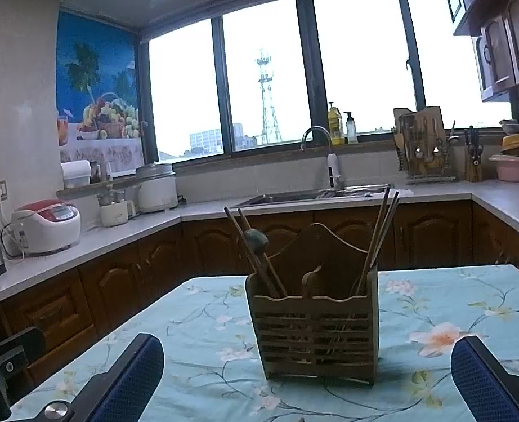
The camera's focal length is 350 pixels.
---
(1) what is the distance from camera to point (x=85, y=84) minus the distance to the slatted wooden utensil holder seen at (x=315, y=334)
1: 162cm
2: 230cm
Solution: 1
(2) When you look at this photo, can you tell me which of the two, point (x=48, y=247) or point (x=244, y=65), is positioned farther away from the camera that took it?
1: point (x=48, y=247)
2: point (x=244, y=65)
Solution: 2
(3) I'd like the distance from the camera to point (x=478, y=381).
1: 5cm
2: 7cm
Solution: 2
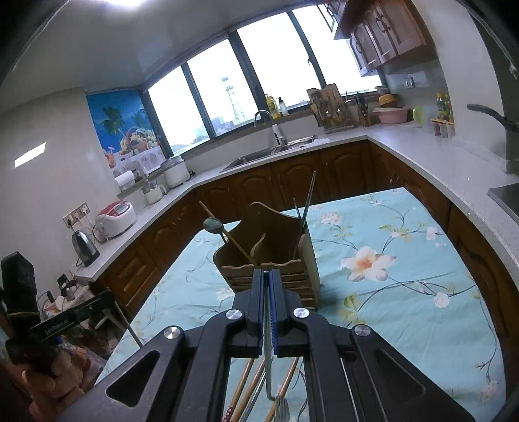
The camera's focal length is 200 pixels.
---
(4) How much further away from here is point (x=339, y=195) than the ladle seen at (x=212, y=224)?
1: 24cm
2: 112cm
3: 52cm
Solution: 2
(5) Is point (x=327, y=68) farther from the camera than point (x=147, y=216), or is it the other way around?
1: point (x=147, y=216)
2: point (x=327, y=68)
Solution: 2
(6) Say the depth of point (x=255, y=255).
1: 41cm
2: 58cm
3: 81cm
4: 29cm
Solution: 4
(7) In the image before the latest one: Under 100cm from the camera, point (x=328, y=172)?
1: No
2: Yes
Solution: 1
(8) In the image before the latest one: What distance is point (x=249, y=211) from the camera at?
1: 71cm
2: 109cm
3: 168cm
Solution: 3
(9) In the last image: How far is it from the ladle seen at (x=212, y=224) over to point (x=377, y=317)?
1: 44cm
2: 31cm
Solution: 2
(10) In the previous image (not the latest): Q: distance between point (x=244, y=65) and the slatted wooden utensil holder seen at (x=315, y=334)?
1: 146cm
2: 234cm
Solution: 2
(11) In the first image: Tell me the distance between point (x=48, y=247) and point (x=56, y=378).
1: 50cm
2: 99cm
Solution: 2
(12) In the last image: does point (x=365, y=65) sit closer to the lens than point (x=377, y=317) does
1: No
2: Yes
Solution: 1
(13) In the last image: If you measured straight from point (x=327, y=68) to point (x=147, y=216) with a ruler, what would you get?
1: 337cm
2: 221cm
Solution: 2
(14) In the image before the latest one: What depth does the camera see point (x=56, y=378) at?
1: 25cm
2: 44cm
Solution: 2
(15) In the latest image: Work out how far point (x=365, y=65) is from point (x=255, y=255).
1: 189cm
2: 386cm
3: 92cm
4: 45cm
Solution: 1
